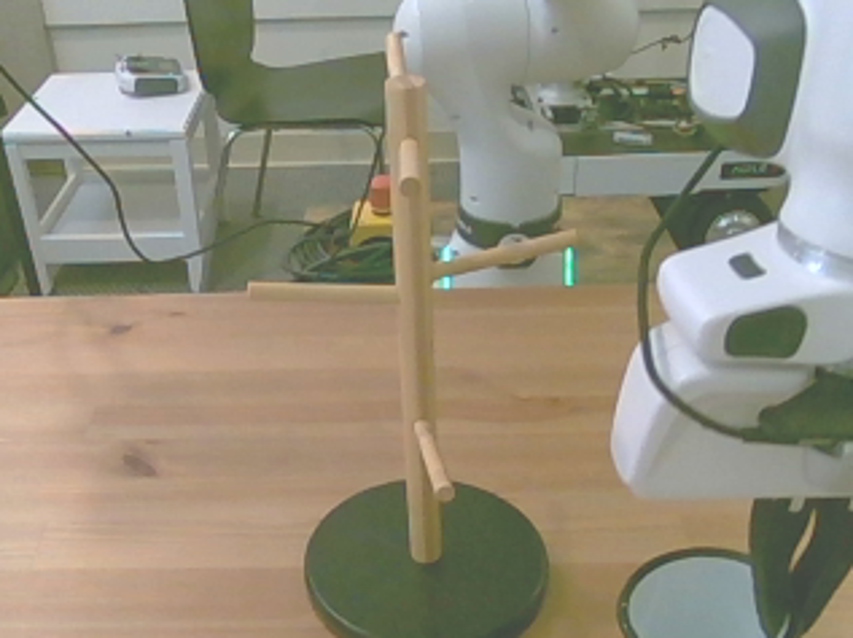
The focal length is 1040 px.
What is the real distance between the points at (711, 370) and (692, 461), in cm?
5.2
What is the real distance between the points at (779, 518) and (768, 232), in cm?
13.5
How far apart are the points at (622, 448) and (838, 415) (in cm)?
9.4
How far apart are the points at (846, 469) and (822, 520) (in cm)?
3.9
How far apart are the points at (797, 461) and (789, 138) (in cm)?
14.3
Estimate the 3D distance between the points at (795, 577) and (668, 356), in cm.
15.0
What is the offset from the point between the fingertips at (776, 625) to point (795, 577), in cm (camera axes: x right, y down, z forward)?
-0.3, -3.1, -3.0
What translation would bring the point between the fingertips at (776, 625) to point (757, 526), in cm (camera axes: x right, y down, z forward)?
-1.9, -5.5, -2.5
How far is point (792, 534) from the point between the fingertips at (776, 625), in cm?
7.0
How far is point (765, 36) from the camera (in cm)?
42.8
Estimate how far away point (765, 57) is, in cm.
43.0
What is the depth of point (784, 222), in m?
0.441
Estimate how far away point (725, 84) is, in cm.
45.7
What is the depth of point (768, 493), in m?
0.487
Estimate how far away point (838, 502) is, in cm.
49.0
